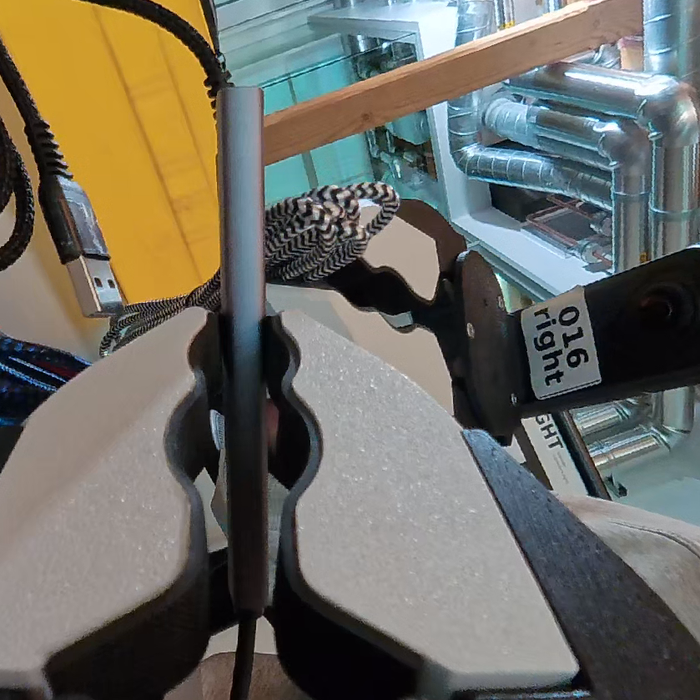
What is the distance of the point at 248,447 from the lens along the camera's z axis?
13.1cm

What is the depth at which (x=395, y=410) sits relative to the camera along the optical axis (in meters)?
0.10

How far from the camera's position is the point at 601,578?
3.03 inches

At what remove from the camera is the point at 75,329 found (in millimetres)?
275

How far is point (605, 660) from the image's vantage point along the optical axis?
6.8cm

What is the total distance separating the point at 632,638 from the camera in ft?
0.23
